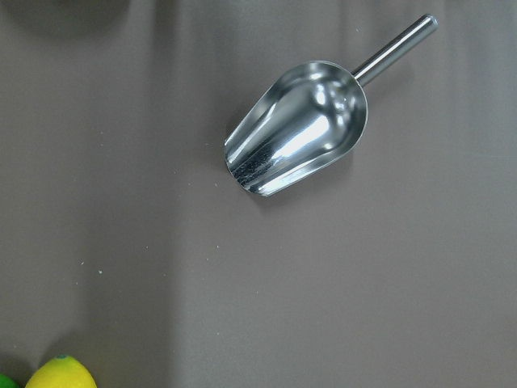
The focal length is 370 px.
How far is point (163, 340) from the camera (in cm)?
37.3
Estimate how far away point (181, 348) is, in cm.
37.4
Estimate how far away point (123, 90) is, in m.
0.381
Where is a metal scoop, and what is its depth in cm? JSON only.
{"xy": [308, 120], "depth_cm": 36.9}
